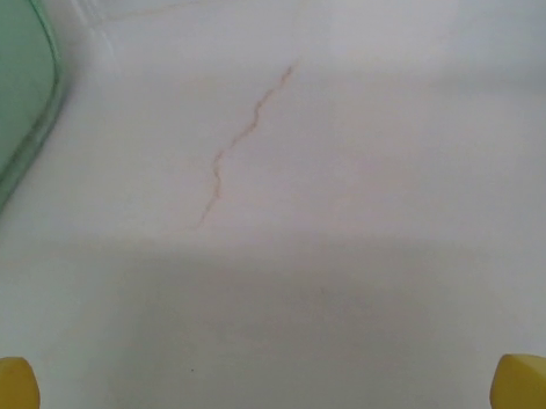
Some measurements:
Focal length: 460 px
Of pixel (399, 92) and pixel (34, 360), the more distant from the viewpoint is pixel (399, 92).
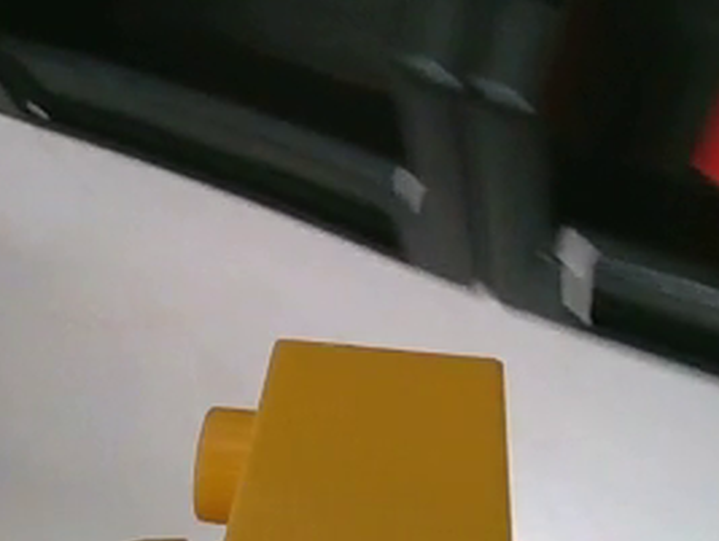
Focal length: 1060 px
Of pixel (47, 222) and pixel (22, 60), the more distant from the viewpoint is pixel (47, 222).
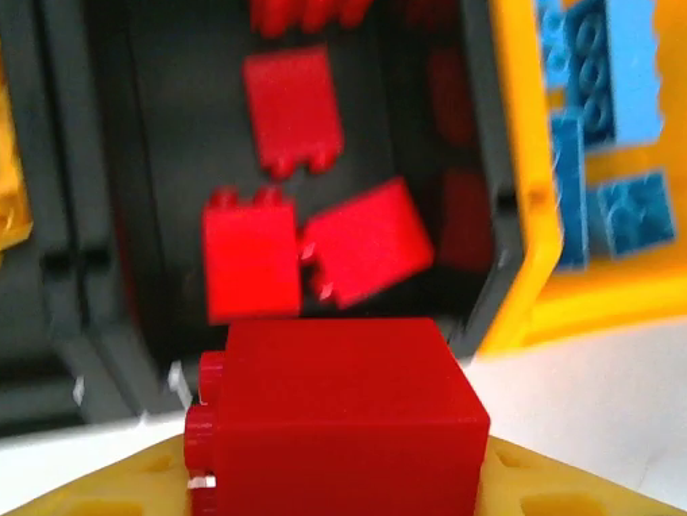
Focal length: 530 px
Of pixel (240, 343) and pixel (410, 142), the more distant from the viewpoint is pixel (410, 142).
